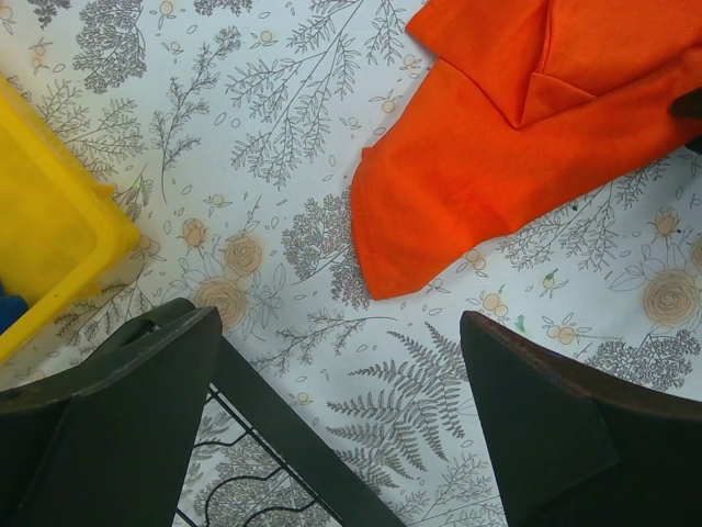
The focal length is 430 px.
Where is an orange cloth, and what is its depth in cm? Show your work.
Pixel: (544, 98)
Edge pixels: (365, 149), (671, 149)
Size in the image = 671 - 365 = 306 px
Physical size ~ 20.2 cm
Depth = focal length * physical size / size in the image = 430 * 20.2 / 306 = 28.4 cm
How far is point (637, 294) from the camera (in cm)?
30.7
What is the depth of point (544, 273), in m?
0.308
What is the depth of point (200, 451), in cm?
33.3
